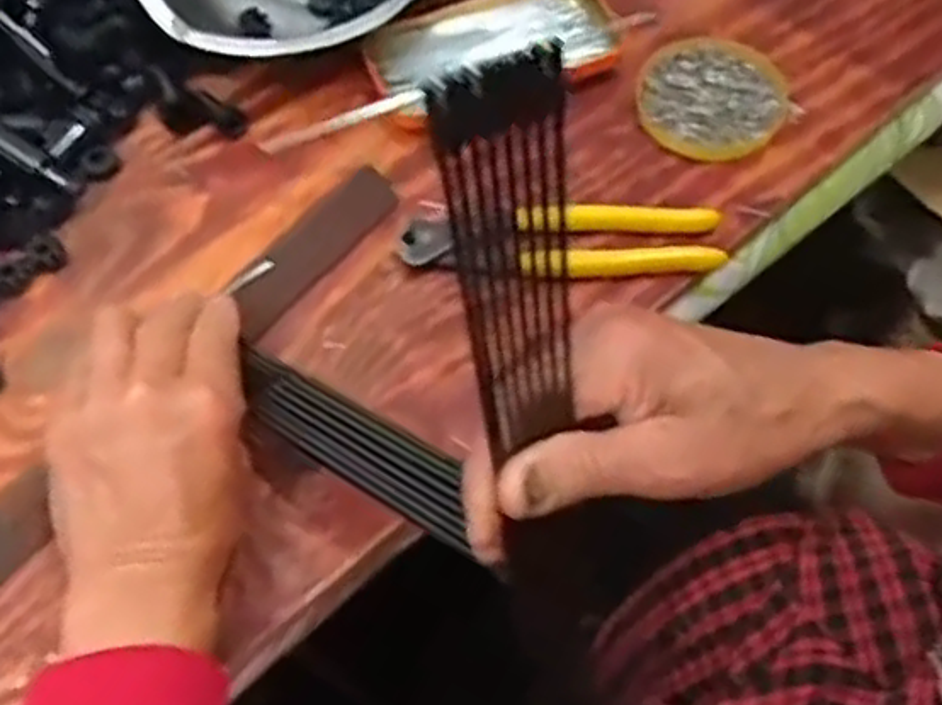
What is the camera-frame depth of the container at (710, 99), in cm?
57.8
